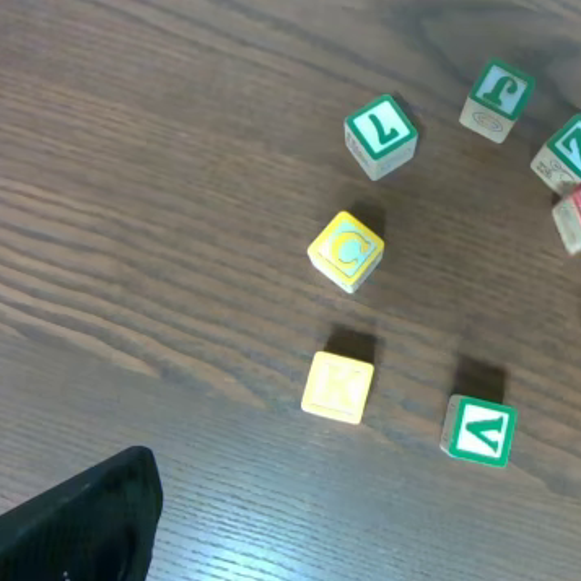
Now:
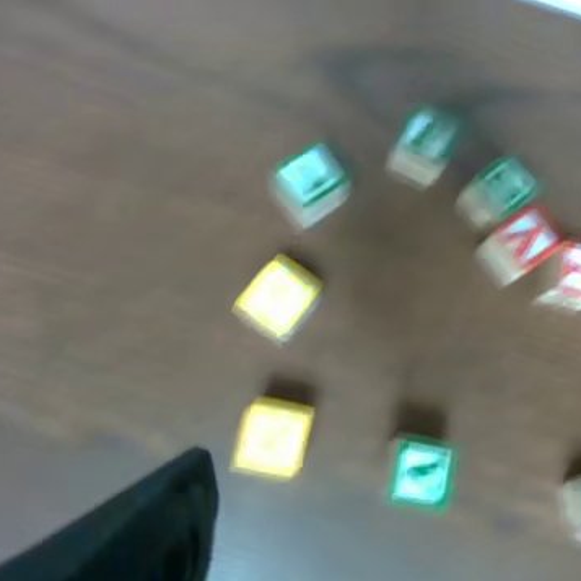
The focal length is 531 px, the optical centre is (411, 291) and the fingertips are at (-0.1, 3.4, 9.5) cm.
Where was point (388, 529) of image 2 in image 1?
[446, 481]
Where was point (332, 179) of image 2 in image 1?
[403, 132]
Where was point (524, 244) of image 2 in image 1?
out of view
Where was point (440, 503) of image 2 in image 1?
[499, 460]
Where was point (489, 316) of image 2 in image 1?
[555, 279]
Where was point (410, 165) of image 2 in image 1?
[482, 119]
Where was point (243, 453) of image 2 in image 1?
[309, 398]
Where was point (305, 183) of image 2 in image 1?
[375, 135]
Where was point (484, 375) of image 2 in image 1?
[545, 338]
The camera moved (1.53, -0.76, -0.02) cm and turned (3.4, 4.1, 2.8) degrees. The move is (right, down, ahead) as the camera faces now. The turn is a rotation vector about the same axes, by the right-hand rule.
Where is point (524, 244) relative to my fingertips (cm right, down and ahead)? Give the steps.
Same point in image 1: out of view, so can't triangulate
Depth by eye ≈ 29.9 cm
Right of the camera = (x - centre x) · depth / focal length = (524 - 411) · 29.9 / 531 = 6.4 cm
Down from the camera = (y - centre y) · depth / focal length = (244 - 291) · 29.9 / 531 = -2.6 cm
Offset = (right, down, depth) - fingertips = (6.4, -2.6, 29.9) - (-0.1, 3.4, 9.5) = (6.5, -6.0, 20.4) cm
Between the fingers? no
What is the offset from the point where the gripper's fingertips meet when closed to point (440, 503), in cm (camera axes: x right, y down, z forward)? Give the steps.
Same point in image 1: (499, 460)
Lens distortion: small
Corrected for the turn = (499, 460) rotated by (-3.4, -4.1, -2.8) degrees = (471, 490)
Shift in x = 471 - 440 = 31 px
Pixels from centre = 471 - 411 = 60 px
Depth = (focal length · move right - pixels from centre · move ahead) / shift = (531 · 1.53 - 60 · (-0.02)) / 31 = (812.43 - (-1.2)) / 31 = 813.63 / 31 = 26.2 cm
Right of the camera = (x - centre x) · depth / focal length = (440 - 411) · 26.2 / 531 = 1.4 cm
Down from the camera = (y - centre y) · depth / focal length = (503 - 291) · 26.2 / 531 = 10.5 cm
Offset = (right, down, depth) - fingertips = (1.4, 10.5, 26.2) - (-0.1, 3.4, 9.5) = (1.5, 7.1, 16.7) cm
Between the fingers? no
